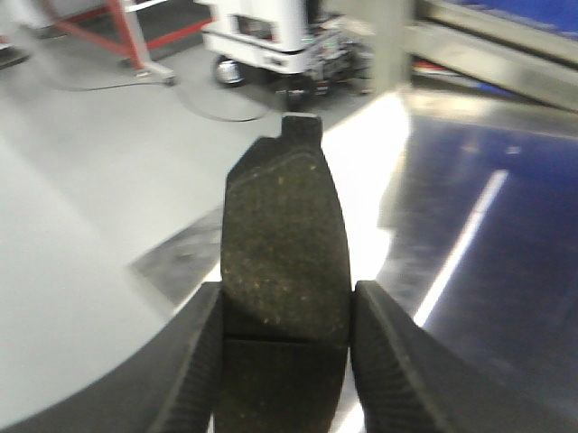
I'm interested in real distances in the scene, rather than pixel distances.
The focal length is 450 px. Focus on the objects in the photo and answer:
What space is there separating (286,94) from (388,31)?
1669mm

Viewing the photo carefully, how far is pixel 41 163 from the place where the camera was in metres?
2.251

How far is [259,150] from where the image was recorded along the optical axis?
11.9 cm

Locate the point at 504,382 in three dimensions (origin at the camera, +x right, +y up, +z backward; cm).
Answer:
(14.8, -12.4, -30.6)

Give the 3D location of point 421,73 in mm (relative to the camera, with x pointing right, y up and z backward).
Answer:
(208, 201, -697)

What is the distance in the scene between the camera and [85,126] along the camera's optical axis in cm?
250.8

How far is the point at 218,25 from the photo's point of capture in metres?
2.430

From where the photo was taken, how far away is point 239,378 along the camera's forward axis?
118mm

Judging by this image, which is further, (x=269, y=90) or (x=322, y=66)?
(x=269, y=90)

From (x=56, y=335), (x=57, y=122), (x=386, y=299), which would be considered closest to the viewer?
(x=386, y=299)

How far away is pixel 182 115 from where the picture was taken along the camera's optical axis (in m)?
2.498

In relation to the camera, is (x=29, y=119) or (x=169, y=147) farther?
(x=29, y=119)

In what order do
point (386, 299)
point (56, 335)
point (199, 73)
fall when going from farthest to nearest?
point (199, 73)
point (56, 335)
point (386, 299)

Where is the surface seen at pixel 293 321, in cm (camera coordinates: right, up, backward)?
(0.2, -3.1, -11.7)

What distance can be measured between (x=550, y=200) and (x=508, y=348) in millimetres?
178

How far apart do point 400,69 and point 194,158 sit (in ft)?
5.130

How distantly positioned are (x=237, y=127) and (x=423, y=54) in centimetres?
171.6

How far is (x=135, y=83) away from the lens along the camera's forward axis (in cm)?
288.1

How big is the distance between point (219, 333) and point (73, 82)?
332.2 cm

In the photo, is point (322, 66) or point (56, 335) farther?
point (322, 66)

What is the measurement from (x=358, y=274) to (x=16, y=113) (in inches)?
116.38

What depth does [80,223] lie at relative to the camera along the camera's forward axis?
1854 mm

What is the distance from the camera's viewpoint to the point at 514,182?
1.503 feet
